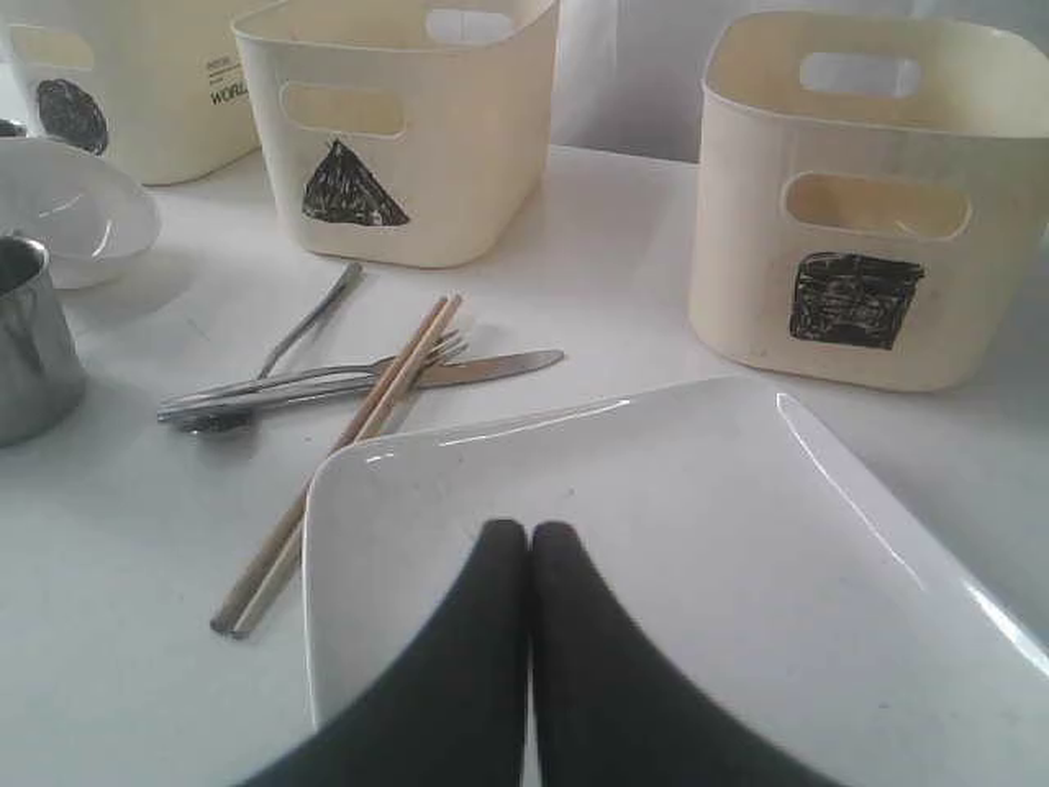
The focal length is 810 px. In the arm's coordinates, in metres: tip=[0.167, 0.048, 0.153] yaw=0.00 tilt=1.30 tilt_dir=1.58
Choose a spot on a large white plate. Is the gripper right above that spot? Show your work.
Large white plate: at (689, 491)
Where the gripper would land: below the picture
Gap right in the picture: about 0.077 m
Gap up in the picture: about 0.198 m
Picture right, in the arm's axes = (cos(yaw), sin(yaw)) = (cos(0.00), sin(0.00)) = (1.000, 0.000)
Picture up, in the arm's axes = (-sin(yaw), cos(yaw)) = (0.000, 1.000)
Move = gap right * picture right + gap up * picture up = 0.077 * (1.000, 0.000) + 0.198 * (0.000, 1.000) = (0.077, 0.198) m
Target = tip + move = (0.167, 0.048) + (0.077, 0.198) = (0.244, 0.246) m
Distance to move = sqrt(0.077^2 + 0.198^2) = 0.212 m
Lined up (within 0.02 m)? 0.212 >= 0.02, so no
